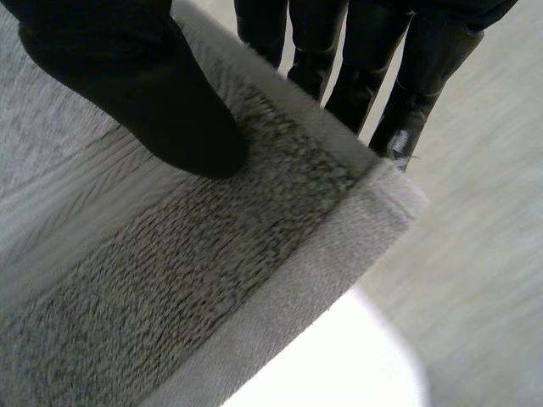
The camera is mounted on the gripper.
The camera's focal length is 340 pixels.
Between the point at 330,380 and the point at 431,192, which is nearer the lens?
The point at 330,380.
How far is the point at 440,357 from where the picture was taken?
Around 0.574 metres.
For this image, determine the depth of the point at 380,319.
Around 0.527 metres.
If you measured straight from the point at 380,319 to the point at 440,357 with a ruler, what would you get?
Around 0.155 metres.
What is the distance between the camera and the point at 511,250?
Around 0.496 metres.
